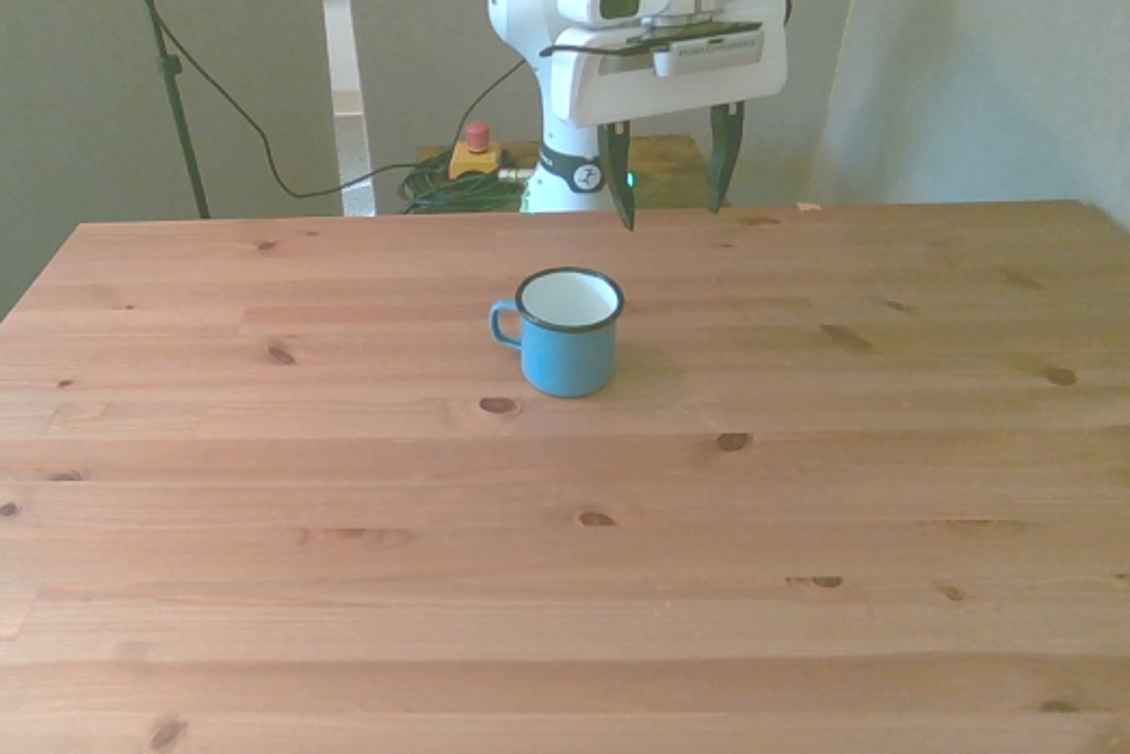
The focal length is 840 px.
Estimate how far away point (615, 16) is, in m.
0.62
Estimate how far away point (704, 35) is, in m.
0.66
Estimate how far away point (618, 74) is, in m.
0.65
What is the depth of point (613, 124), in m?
0.68
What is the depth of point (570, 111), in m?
0.65
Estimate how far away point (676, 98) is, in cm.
67.3
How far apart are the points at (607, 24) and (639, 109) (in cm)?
7.8
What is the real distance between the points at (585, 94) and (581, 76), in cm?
1.5
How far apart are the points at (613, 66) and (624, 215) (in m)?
0.13
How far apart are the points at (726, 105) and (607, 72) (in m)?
0.12
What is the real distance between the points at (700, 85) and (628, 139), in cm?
7.0
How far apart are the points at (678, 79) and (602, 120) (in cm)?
6.9
